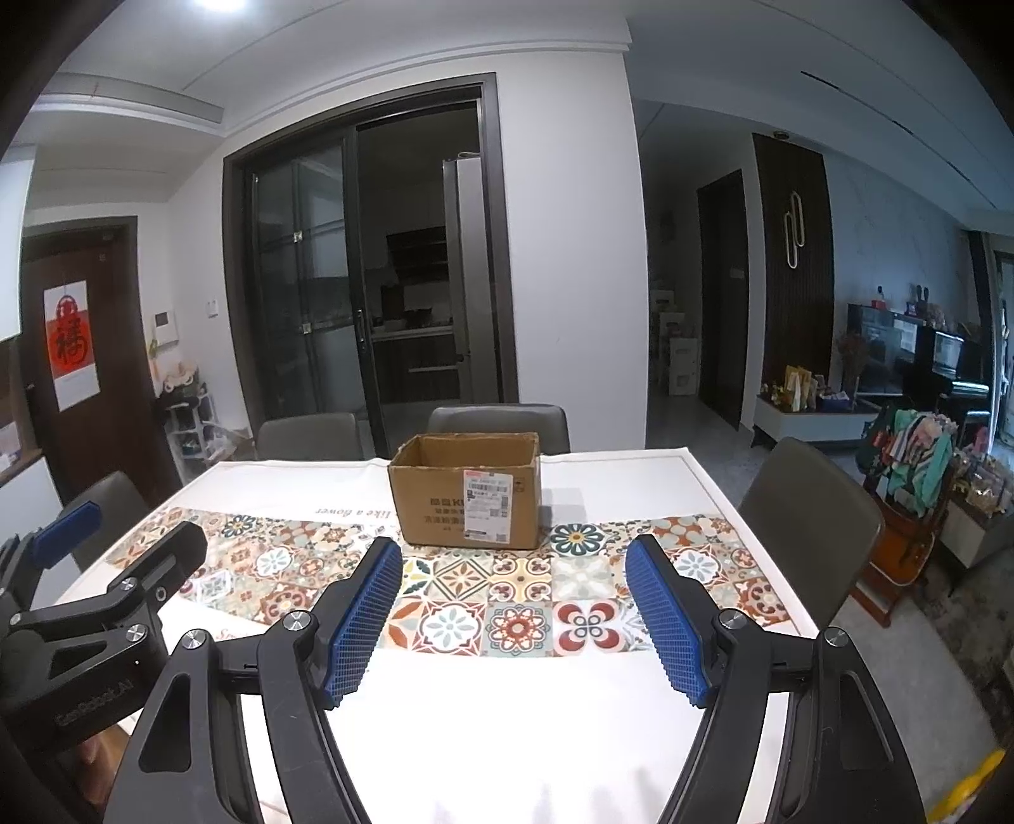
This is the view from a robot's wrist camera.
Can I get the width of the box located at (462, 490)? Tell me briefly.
0.233 m
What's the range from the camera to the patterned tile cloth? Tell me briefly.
The camera is 0.506 m from the patterned tile cloth.
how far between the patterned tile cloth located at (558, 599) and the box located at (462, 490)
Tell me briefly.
I get 0.212 m.
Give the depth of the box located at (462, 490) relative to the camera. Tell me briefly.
It's about 0.579 m away.
